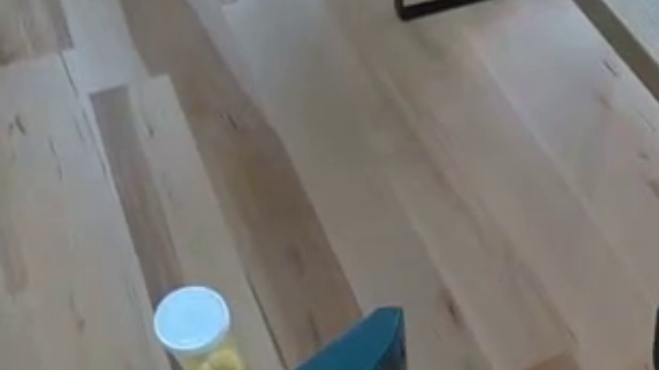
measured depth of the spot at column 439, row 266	34.8 cm
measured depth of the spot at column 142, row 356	33.1 cm
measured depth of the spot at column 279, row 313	33.9 cm
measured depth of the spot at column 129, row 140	40.7 cm
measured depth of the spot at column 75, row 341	33.8 cm
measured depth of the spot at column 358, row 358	8.5 cm
